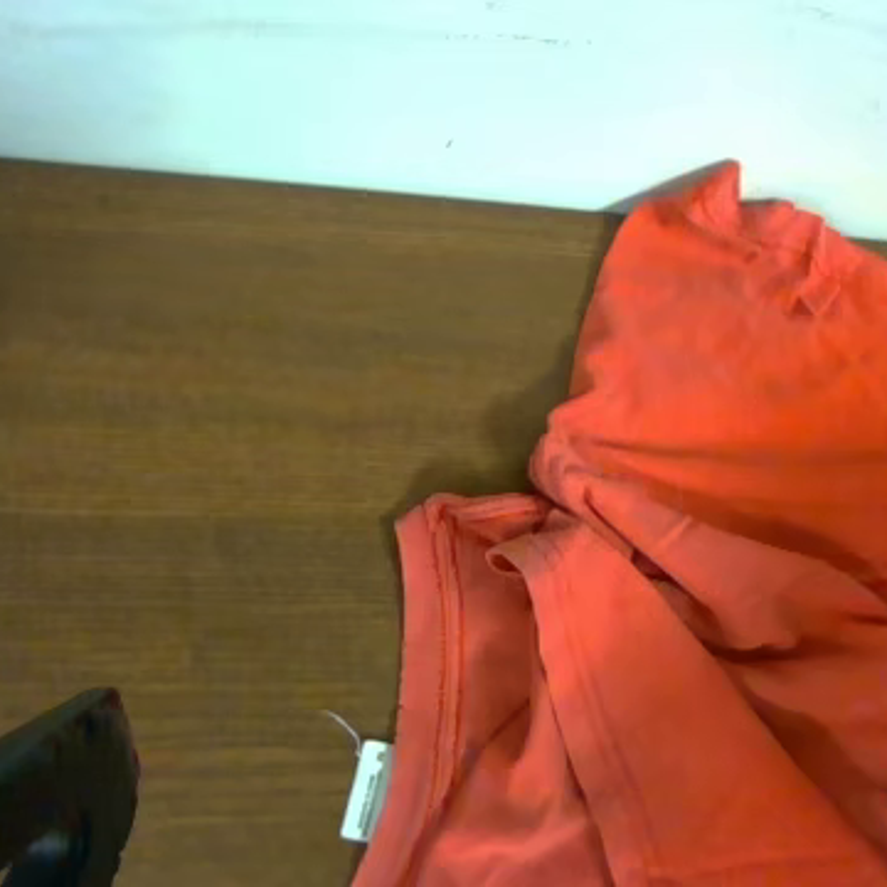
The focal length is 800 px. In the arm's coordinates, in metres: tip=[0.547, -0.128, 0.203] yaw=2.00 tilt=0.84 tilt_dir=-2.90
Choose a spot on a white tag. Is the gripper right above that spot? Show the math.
White tag: at (363, 789)
Where the gripper would land: (403, 742)
Gap right in the picture ≈ -0.013 m
Gap up in the picture ≈ -0.016 m
Picture right, in the arm's axes = (cos(yaw), sin(yaw)) = (cos(2.00), sin(2.00)) = (-0.416, 0.909)
Picture up, in the arm's axes = (-sin(yaw), cos(yaw)) = (-0.909, -0.416)
Move = gap right × picture right + gap up × picture up = -0.013 × (-0.416, 0.909) + (-0.016) × (-0.909, -0.416) = (0.020, -0.005) m
New position = tip + move = (0.547, -0.128) + (0.020, -0.005) = (0.567, -0.133) m
Distance to move = √(0.020² + (-0.005)²) = 0.021 m
Lined up (within 0.02 m)? 0.021 ≥ 0.02, so no
